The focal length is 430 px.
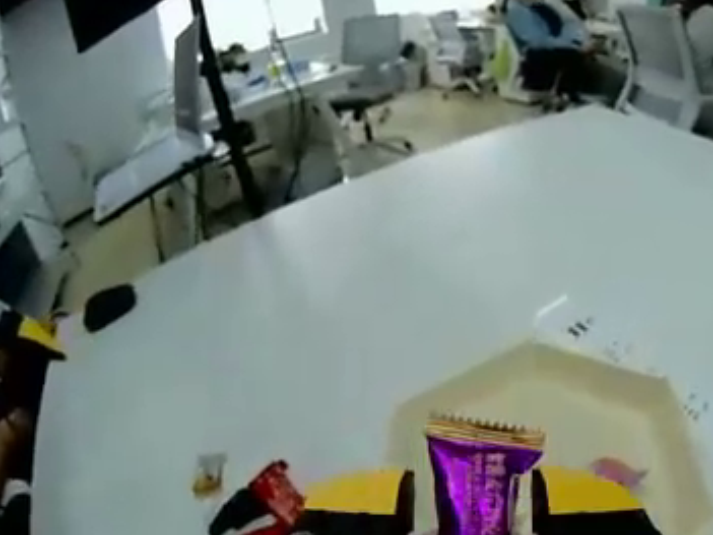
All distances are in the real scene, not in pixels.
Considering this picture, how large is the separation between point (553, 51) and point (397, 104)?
7.946 feet

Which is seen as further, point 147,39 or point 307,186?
point 147,39

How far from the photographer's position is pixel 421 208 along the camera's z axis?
0.588 m

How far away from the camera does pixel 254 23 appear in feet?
13.187

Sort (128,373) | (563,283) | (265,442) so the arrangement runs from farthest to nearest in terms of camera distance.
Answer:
(128,373) > (563,283) > (265,442)

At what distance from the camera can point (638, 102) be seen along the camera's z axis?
141.9 cm

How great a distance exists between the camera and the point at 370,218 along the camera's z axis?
59.9 cm

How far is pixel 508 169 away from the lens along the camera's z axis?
0.633 m

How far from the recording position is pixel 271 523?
267 millimetres

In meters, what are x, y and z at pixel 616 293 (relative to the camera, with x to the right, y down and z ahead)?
(0.246, 0.026, 0.357)

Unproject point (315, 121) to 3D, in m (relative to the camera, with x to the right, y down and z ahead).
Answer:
(-0.286, -0.898, 2.586)

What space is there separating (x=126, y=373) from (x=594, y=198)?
63.7 cm

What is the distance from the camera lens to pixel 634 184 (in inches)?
20.28

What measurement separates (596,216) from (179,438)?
52.9 centimetres

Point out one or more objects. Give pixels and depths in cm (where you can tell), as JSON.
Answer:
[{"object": "table", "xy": [488, 255], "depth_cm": 46.3}, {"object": "yellow candy", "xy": [210, 472], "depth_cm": 30.7}, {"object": "white power strip", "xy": [691, 405]}]

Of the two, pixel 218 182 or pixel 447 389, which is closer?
pixel 447 389

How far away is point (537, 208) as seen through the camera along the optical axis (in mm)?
522

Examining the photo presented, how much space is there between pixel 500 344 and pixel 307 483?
0.648 feet
